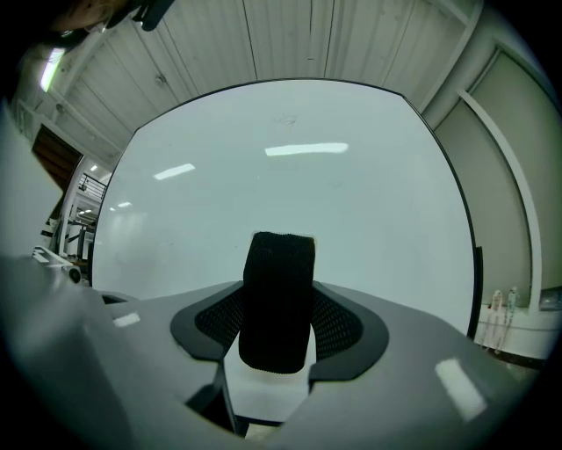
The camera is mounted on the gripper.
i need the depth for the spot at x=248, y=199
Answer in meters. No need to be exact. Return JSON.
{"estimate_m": 0.21}
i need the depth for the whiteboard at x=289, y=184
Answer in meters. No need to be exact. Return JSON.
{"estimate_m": 0.22}
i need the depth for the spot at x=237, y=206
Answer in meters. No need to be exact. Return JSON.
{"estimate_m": 0.21}
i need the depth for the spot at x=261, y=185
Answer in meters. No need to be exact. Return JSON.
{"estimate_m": 0.22}
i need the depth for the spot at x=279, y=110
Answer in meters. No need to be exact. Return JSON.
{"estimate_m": 0.27}
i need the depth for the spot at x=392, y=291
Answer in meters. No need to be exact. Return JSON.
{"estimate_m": 0.19}
